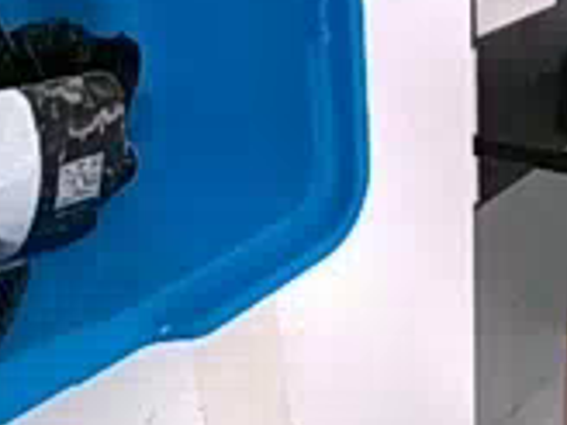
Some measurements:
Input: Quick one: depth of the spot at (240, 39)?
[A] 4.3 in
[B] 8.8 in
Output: [B]
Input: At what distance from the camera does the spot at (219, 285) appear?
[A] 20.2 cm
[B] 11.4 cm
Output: [A]
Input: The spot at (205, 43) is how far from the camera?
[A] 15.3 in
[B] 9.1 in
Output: [B]
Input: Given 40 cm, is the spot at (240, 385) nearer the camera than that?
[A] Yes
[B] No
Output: [A]
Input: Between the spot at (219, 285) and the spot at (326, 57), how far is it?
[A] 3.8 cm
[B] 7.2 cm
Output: [B]
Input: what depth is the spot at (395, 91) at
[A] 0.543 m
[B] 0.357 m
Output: [B]
